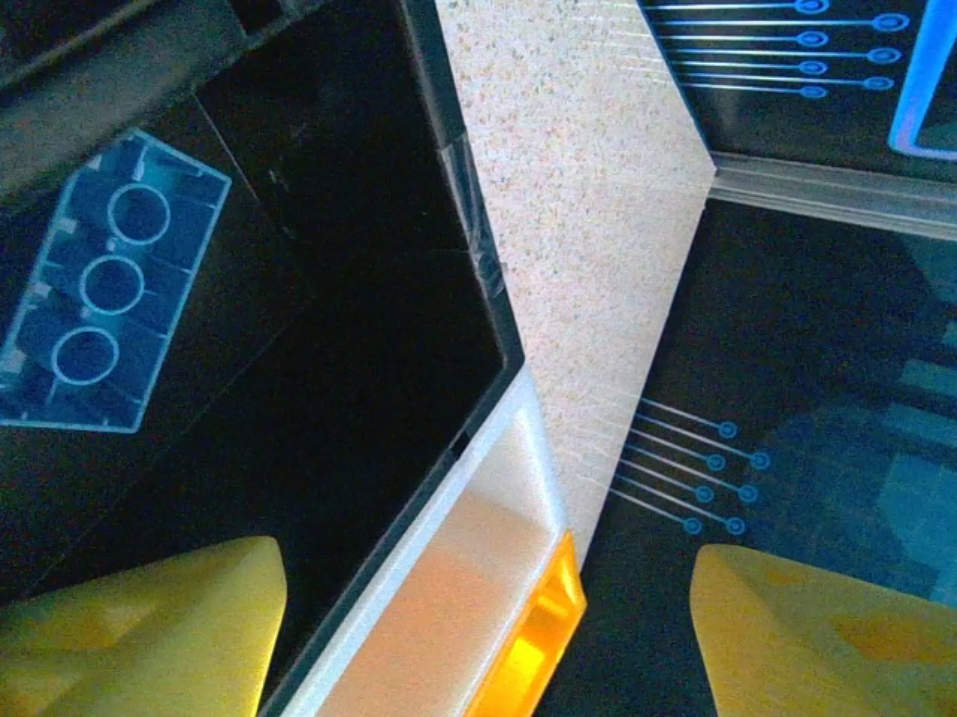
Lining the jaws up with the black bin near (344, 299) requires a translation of 4.5 cm left and 0.6 cm up.
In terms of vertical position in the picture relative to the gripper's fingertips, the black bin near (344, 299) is further up.
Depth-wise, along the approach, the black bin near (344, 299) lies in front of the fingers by 10.3 cm.
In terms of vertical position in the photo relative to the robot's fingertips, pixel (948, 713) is further down.
